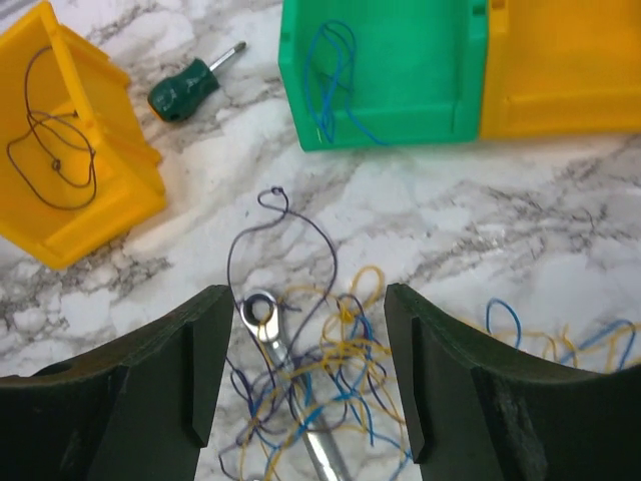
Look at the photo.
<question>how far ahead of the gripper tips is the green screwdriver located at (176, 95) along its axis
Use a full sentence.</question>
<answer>Only counting the approach direction, the green screwdriver located at (176, 95) is forward of the fingertip plane by 22.1 centimeters.</answer>
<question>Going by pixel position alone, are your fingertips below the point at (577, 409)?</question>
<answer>No.</answer>
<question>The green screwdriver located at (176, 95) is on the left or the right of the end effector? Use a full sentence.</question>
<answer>For alignment with the green screwdriver located at (176, 95), the direction of travel is left.</answer>
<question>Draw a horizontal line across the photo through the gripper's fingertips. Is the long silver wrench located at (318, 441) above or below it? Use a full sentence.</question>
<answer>The long silver wrench located at (318, 441) appears below the gripper's fingertips in the photo.</answer>
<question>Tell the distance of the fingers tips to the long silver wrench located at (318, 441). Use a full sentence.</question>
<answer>From the end effector fingertips to the long silver wrench located at (318, 441) it is 18.2 centimeters.</answer>
